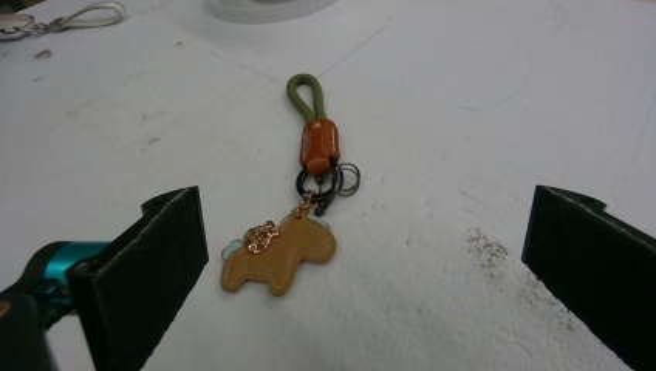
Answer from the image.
The distance from the camera to the point at (x=610, y=136) is 19.4 centimetres.
When the leather horse keychain at pixel (x=280, y=251) and the point at (x=282, y=156) are compared by distance to the camera, the closer is the leather horse keychain at pixel (x=280, y=251).
Of the point at (x=533, y=175) and the point at (x=115, y=173), the more distant from the viewpoint is the point at (x=115, y=173).
For the point at (x=392, y=187) versus the point at (x=82, y=54), the deeper object is the point at (x=82, y=54).
The distance from the camera to the point at (x=50, y=159) is 23.8 centimetres.
A string stretched from the point at (x=50, y=159) to the point at (x=392, y=187) would measure 24.0 centimetres.
